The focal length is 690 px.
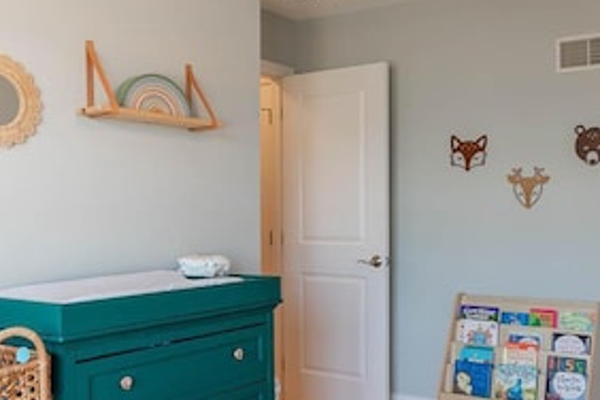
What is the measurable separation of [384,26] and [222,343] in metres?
2.29

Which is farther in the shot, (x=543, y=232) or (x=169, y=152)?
(x=543, y=232)

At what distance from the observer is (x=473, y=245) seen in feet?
12.0

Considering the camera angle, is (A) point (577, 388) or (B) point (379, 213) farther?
(B) point (379, 213)

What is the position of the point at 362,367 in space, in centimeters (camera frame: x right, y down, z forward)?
(36, 94, 387)

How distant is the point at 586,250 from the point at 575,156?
0.47 meters

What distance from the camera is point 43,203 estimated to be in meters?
2.41

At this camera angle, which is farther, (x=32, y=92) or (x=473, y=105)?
(x=473, y=105)

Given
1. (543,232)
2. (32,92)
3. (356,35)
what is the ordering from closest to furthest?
(32,92) → (543,232) → (356,35)

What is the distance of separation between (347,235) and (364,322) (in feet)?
1.64

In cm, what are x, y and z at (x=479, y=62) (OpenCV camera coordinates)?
(97, -73, 364)

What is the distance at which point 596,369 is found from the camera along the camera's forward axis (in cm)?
316

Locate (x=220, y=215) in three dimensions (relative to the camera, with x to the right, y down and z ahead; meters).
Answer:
(-0.33, 0.07, 3.05)

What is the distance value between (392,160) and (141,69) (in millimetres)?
1696

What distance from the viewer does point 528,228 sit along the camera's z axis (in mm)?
3477

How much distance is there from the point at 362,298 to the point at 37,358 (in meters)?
2.22

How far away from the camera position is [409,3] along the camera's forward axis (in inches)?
153

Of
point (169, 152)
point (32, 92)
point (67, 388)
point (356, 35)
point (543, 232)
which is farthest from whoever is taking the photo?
point (356, 35)

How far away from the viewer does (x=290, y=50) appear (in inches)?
169

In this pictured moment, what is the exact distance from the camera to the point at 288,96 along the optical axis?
4163 mm

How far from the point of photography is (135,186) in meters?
2.71

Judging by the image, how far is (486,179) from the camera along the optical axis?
142 inches

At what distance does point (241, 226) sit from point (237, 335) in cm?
75
